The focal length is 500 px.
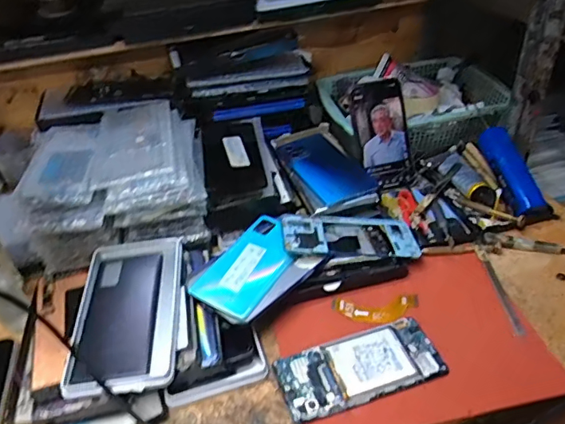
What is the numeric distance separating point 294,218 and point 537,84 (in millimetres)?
345

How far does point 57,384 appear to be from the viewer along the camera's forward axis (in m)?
0.461

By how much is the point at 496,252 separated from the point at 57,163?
0.521m

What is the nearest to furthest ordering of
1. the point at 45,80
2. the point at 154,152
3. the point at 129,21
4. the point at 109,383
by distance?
the point at 109,383, the point at 154,152, the point at 129,21, the point at 45,80

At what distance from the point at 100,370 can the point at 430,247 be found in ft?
1.241

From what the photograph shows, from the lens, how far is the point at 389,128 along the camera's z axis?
68.3cm

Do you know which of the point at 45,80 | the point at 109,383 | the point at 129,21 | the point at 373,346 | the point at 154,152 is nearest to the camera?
the point at 109,383

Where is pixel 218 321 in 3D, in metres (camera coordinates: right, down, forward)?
(-0.064, 0.109, 0.501)

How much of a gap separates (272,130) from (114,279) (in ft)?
1.085

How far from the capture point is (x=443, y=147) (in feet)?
2.424

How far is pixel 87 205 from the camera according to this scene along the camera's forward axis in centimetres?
54.8

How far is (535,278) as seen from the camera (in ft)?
1.837

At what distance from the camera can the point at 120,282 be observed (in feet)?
1.810

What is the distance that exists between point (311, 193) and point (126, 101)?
0.278 metres

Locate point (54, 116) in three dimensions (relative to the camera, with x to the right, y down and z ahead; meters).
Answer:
(-0.304, -0.128, 0.668)

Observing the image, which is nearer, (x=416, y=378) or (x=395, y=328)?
(x=416, y=378)

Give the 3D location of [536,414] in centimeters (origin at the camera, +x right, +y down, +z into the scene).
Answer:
(22.9, 18.3, 45.9)

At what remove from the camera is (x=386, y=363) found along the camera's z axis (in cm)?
48.7

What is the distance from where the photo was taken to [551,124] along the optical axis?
0.883m

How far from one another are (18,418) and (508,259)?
529 millimetres

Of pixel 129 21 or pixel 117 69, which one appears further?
pixel 117 69

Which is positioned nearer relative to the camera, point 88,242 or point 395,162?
point 88,242

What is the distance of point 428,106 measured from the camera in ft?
2.508
